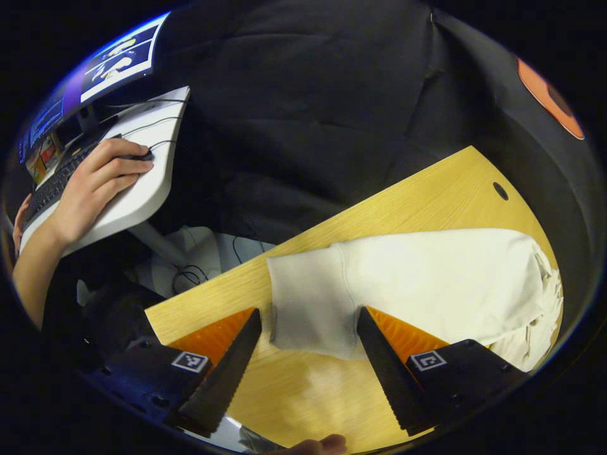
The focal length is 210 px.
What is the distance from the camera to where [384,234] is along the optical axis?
0.187m

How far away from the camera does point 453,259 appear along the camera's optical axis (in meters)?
0.178

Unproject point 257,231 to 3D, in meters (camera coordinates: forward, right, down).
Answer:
(1.001, -0.235, 0.023)

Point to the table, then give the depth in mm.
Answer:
(415, 196), 230 mm

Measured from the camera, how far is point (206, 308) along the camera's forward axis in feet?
0.436

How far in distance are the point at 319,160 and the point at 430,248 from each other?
59.6 cm

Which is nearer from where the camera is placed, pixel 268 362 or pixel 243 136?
pixel 268 362

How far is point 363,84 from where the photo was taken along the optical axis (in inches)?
16.48

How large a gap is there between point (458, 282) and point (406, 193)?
138mm

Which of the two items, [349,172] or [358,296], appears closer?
[358,296]

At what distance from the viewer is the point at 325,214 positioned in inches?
38.43

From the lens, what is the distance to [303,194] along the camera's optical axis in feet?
2.817

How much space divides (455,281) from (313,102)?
0.597 meters

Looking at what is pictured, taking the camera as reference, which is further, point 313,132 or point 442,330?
point 313,132

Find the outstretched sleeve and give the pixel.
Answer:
(427, 278)

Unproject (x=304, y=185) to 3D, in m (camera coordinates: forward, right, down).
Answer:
(0.810, 0.003, -0.195)

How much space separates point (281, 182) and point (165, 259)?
2.361 feet

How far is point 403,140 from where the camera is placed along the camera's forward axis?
586 millimetres

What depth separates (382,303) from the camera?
150mm
